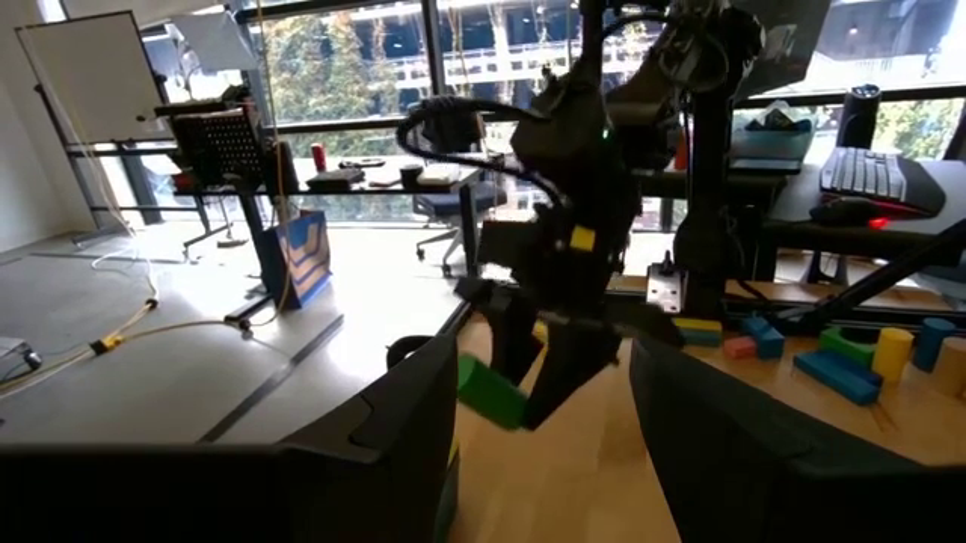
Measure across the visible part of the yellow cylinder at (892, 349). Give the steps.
True size ~ 6.3 cm
Endpoints: (885, 380), (898, 329)
Size in pixels = sqrt((898 - 885)**2 + (380 - 329)**2) = 53 px
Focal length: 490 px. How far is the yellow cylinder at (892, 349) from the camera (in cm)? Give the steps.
Distance = focal length * true size / size in pixels = 490 * 6.3 / 53 = 58.2 cm
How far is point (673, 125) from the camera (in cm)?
38.7
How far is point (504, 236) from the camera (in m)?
0.322
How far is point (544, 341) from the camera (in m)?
0.399
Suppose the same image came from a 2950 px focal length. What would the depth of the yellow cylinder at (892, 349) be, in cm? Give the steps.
Distance = focal length * true size / size in pixels = 2950 * 6.3 / 53 = 350.7 cm
